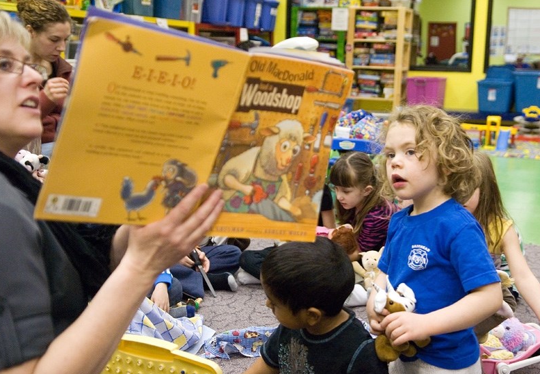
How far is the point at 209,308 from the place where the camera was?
301cm

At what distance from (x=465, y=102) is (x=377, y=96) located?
191 cm

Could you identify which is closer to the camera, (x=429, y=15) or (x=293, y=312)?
(x=293, y=312)

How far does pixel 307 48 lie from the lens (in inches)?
127

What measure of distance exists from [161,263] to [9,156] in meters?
0.30

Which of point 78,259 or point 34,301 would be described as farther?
point 78,259

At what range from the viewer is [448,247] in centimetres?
143

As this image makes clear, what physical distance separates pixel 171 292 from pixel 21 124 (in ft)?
6.66

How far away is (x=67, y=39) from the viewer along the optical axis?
3.44 m

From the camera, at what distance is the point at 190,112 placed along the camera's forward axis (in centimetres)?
84

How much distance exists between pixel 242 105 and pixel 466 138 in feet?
2.75

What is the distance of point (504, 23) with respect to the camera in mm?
10013

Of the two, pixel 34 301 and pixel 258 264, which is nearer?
pixel 34 301

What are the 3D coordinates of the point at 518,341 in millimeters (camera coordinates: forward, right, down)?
(2355, 910, 565)

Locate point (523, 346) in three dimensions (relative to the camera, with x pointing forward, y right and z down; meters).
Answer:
(2.36, 0.93, 0.59)

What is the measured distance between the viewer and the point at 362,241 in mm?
3204

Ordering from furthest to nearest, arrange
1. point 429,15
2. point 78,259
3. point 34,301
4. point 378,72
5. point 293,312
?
point 429,15 → point 378,72 → point 293,312 → point 78,259 → point 34,301

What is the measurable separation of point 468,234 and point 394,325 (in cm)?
26

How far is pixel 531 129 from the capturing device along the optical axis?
8105 millimetres

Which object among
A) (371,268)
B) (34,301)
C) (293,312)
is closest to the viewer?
(34,301)

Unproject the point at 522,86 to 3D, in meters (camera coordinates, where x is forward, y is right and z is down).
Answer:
(8.89, 3.49, -1.39)

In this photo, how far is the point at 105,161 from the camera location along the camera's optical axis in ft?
2.70

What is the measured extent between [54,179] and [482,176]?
1.58 m
